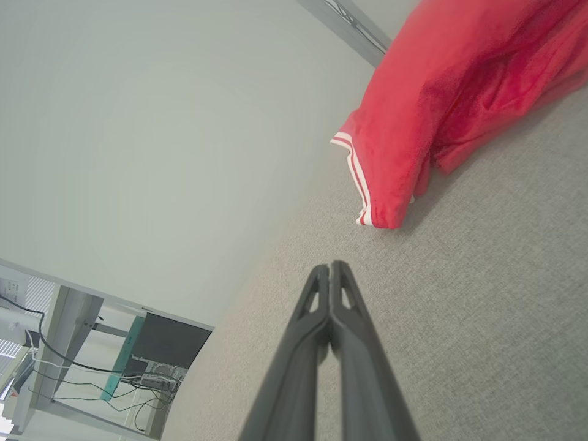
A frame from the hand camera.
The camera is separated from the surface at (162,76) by 25.4 in.
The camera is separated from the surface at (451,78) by 6.6 in.
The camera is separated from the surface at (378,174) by 8.8 in.
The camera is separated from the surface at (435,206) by 8.1 in.
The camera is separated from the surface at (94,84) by 24.9 in.
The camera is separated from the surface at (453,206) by 7.6 in.
